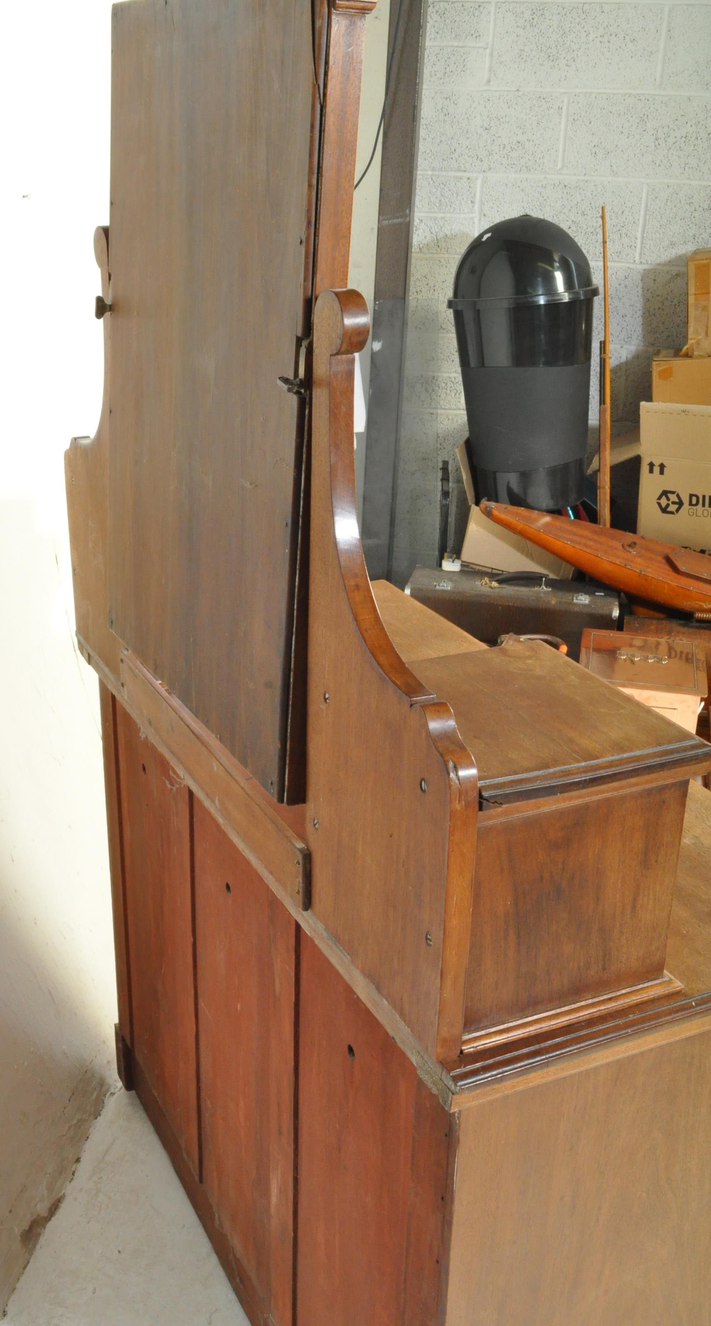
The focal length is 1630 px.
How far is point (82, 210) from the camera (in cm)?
284.1
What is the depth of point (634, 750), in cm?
220.6
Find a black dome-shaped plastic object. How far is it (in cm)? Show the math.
Location: (525, 359)
Edge pixels: (520, 216), (534, 505)
Apparent size = √((534 - 520)² + (505 - 216)²) = 289 px
True size ≈ 73.5 cm
Distance = focal length · true size / apparent size = 1630 · 73.5 / 289 = 414.6 cm
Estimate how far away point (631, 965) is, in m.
2.267
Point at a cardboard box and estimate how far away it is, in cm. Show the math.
Location: (507, 550)
Edge pixels: (464, 535), (570, 574)
Apparent size = √((570 - 464)² + (574 - 535)²) = 113 px
True size ≈ 30.0 cm
Distance = focal length · true size / apparent size = 1630 · 30.0 / 113 = 432.7 cm
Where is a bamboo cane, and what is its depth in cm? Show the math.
Location: (605, 397)
Edge pixels: (602, 208), (602, 524)
Apparent size = 524 - 208 = 316 px
True size ≈ 83.6 cm
Distance = focal length · true size / apparent size = 1630 · 83.6 / 316 = 431.2 cm
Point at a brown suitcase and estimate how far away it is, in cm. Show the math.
Location: (515, 603)
Edge pixels: (406, 590), (618, 617)
Apparent size = √((618 - 406)² + (617 - 590)²) = 214 px
True size ≈ 53.7 cm
Distance = focal length · true size / apparent size = 1630 · 53.7 / 214 = 409.0 cm
